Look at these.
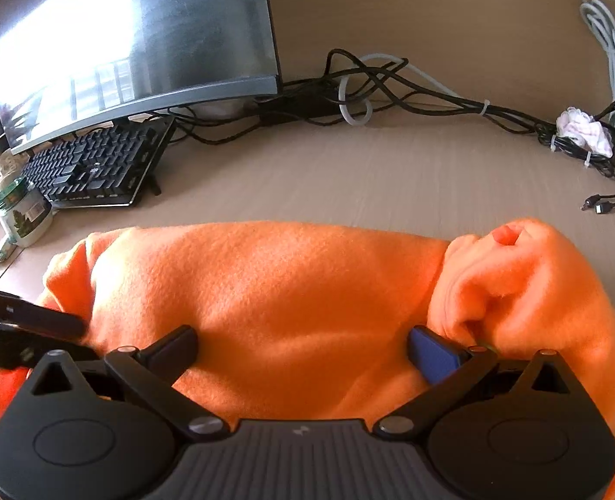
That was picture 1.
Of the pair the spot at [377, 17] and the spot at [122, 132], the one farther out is the spot at [122, 132].
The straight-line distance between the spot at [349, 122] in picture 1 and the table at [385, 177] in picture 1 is 11.0 centimetres.
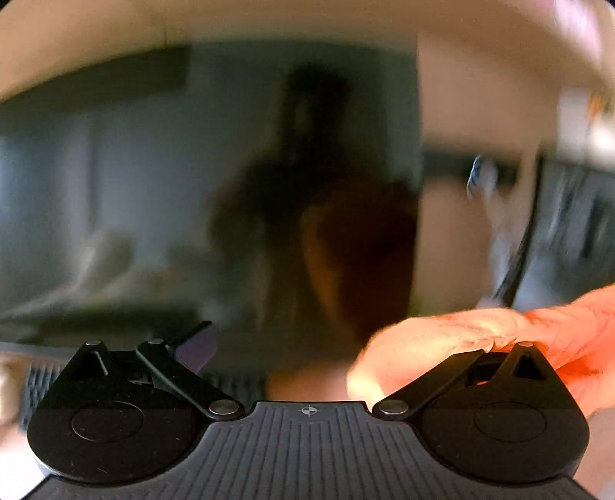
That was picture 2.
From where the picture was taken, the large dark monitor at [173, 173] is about 25.4 centimetres away.
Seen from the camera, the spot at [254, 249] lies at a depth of 28.9 centimetres.
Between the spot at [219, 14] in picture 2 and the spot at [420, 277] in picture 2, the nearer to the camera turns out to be the spot at [219, 14] in picture 2.
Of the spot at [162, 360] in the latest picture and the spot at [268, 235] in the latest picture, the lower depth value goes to the spot at [162, 360] in the latest picture.
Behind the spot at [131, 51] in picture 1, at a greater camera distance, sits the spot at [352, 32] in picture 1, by 8.9 centimetres.
